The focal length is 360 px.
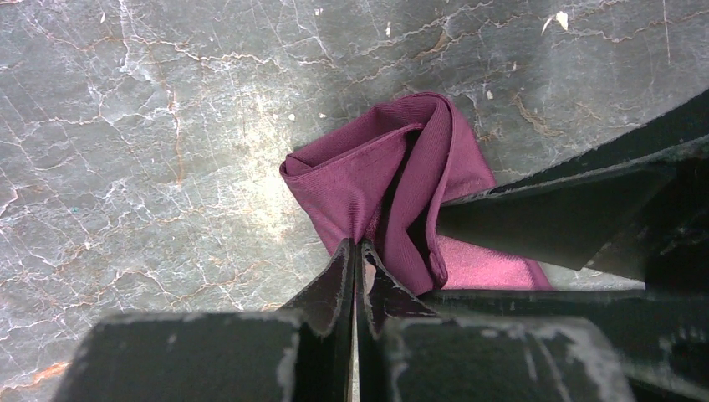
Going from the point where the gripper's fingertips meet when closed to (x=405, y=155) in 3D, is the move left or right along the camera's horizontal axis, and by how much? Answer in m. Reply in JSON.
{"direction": "right", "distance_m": 0.019}

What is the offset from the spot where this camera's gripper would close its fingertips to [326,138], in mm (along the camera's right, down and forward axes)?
(-13, -46, 8)

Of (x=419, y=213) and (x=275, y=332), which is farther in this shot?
(x=419, y=213)

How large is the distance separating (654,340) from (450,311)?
1.93 inches

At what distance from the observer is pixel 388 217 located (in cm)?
14.1

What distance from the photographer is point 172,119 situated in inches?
6.33

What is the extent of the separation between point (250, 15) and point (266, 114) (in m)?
0.04

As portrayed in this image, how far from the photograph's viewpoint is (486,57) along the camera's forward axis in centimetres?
15.8

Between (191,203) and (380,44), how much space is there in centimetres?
11.4

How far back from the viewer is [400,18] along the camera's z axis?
0.498ft

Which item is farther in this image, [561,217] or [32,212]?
[32,212]

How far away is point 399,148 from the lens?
0.455ft

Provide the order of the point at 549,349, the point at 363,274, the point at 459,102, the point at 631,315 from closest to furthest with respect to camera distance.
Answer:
the point at 549,349 < the point at 631,315 < the point at 363,274 < the point at 459,102

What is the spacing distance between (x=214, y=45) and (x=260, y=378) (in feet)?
0.51

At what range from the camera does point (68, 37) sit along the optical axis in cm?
14.9

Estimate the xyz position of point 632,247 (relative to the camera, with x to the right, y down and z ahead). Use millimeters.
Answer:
(82, 14, 108)

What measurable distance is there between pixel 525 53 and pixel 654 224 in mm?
93

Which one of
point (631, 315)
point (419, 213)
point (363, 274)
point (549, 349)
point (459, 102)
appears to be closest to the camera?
point (549, 349)

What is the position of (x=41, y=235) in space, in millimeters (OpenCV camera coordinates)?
(-157, 16, 176)

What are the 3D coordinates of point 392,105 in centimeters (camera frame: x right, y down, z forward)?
(1.3, -4.0, 15.1)

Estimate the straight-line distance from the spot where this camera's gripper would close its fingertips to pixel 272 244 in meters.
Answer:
0.05

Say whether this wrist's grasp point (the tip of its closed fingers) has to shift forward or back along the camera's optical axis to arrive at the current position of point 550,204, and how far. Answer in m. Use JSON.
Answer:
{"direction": "back", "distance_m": 0.041}

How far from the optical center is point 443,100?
5.44 inches

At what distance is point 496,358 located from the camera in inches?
1.23

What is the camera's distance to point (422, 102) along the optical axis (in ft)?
0.47

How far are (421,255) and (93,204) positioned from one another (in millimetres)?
157
